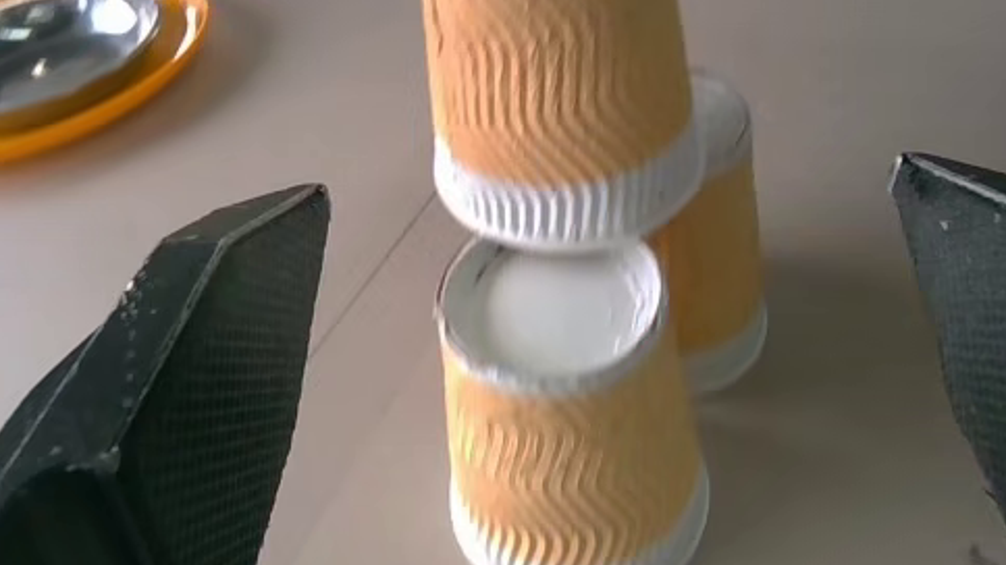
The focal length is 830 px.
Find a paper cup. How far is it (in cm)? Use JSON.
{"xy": [580, 478], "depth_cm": 19.0}
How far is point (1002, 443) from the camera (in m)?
0.08
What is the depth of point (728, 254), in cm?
23.9
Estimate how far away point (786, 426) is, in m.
0.25
